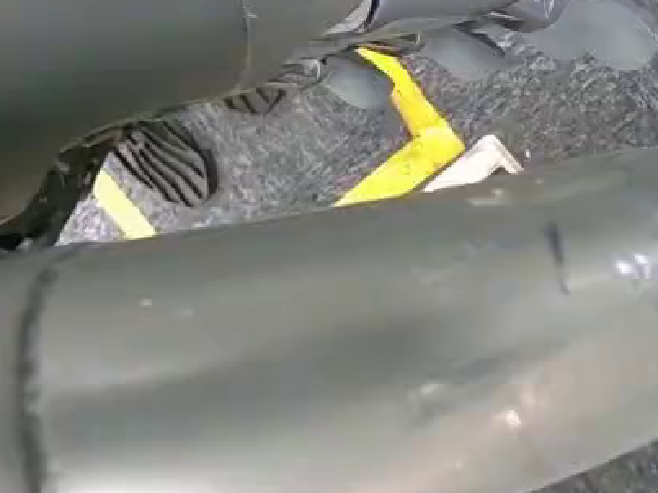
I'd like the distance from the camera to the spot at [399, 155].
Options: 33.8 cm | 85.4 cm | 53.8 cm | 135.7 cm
85.4 cm

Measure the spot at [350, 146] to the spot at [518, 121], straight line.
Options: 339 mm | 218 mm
218 mm

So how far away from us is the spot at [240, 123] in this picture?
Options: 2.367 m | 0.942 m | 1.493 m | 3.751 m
0.942 m

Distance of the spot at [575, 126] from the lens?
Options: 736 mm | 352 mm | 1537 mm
736 mm

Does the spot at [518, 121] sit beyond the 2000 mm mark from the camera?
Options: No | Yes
No

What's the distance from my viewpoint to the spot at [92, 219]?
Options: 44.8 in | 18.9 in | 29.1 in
44.8 in

